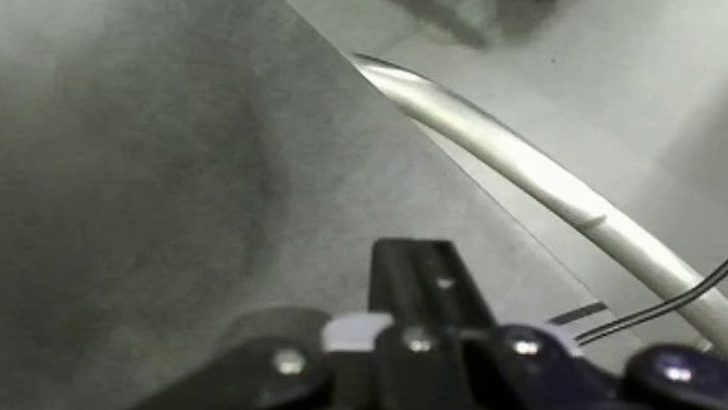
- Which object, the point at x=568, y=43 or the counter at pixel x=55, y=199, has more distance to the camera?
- The point at x=568, y=43
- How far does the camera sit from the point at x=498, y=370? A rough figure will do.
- 0.12 meters
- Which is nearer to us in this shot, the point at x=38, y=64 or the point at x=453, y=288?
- The point at x=453, y=288
